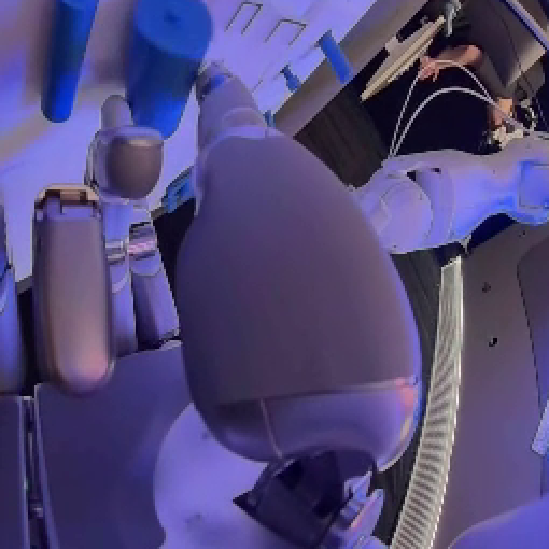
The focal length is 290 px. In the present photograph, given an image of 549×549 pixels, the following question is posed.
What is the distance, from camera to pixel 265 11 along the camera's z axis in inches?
5.18

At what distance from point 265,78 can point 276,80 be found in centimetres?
3.0

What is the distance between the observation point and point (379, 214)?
381 mm

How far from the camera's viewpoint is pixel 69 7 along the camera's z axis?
2.15 inches

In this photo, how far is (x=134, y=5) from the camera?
0.083 metres

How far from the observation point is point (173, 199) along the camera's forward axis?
1.146 ft

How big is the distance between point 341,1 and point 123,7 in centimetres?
21.1

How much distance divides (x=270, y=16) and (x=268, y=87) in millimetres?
125

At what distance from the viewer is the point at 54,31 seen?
6.0 cm

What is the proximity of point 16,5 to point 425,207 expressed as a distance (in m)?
0.445

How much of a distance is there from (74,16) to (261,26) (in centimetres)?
11.4

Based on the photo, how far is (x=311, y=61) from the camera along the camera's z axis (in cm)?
28.7

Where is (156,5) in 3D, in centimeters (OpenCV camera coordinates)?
(-4.1, -8.1, 8.2)

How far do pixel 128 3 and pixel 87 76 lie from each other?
3.6 centimetres

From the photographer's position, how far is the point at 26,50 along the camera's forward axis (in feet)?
0.205

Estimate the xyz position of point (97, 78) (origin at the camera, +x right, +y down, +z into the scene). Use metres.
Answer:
(-0.080, -0.072, 0.102)

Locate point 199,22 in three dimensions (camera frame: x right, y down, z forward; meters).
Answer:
(-0.026, -0.079, 0.092)

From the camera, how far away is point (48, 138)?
0.357 ft
